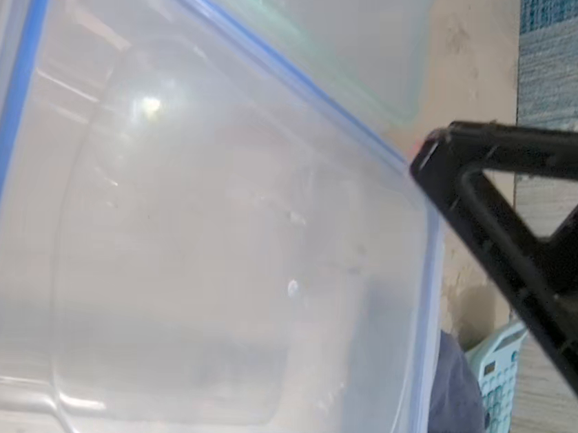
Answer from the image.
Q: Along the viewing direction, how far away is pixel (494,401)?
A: approx. 0.539 m
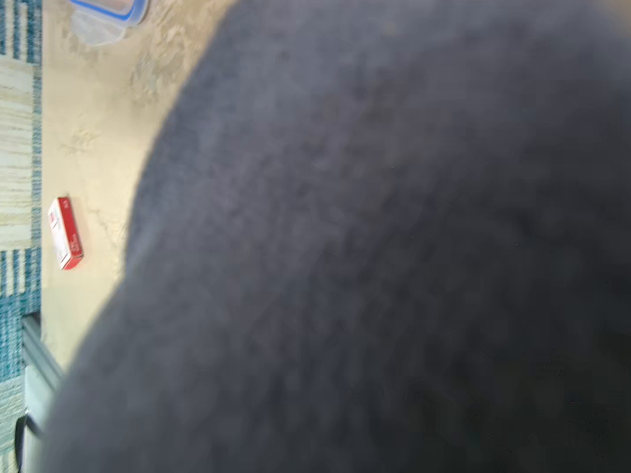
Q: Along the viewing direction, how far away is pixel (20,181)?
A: approx. 0.451 m
